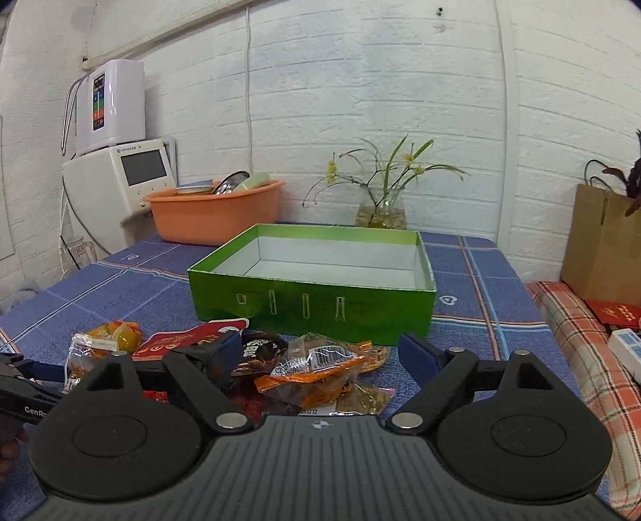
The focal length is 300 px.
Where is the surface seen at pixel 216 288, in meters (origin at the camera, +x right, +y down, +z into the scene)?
(-0.120, 0.031, 0.323)

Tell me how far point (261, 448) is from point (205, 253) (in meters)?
0.583

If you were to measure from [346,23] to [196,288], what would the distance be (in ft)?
2.283

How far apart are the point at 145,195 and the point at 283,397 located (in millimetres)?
806

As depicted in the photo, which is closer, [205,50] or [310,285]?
[310,285]

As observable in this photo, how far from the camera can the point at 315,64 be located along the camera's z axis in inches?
24.96

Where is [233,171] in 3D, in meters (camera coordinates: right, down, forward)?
(-0.257, -0.260, 0.812)

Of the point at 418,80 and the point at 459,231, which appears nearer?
the point at 418,80

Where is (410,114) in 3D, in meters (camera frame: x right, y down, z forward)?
(0.204, -0.341, 0.616)

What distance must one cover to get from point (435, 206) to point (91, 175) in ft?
3.264

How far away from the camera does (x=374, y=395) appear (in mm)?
207

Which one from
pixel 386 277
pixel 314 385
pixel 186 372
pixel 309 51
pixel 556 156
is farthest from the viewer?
pixel 309 51

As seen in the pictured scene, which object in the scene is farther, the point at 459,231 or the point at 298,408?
the point at 459,231

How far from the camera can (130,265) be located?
53.1cm

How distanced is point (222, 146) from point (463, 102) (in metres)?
0.659

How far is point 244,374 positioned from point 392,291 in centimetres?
16.0

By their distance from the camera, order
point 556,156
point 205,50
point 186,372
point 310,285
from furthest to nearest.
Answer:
1. point 205,50
2. point 556,156
3. point 310,285
4. point 186,372

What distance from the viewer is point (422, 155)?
0.642m

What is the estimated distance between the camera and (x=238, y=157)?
0.791 m

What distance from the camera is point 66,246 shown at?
646 mm

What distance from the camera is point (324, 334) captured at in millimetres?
313

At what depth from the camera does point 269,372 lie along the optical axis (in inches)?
6.93

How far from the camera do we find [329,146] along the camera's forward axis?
70.6 centimetres
